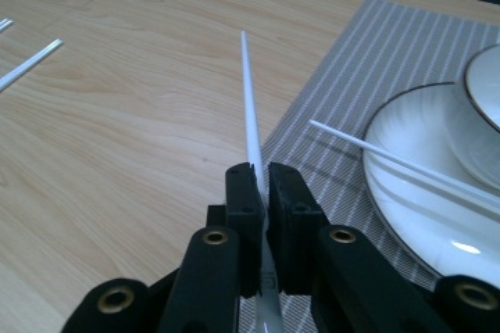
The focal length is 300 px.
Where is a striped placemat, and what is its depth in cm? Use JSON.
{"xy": [403, 49], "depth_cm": 32.4}
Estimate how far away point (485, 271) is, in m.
0.194
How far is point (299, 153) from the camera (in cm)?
25.9
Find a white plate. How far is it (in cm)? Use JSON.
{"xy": [463, 243], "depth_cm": 20.5}
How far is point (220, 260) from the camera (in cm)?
6.3
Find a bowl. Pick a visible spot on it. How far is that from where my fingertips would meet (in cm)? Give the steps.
Where the fingertips would meet: pixel (258, 184), depth ≈ 11.2 cm
Bowl: pixel (489, 101), depth ≈ 22.2 cm
Forward = object depth - fingertip depth = 22.2 - 11.2 = 11.0 cm
Right of the fingertips ≈ 18.1 cm
Down from the fingertips ≈ -5.4 cm
Distance = √(forward² + right² + down²) = √(11.0² + 18.1² + (-5.4)²) = 21.9 cm
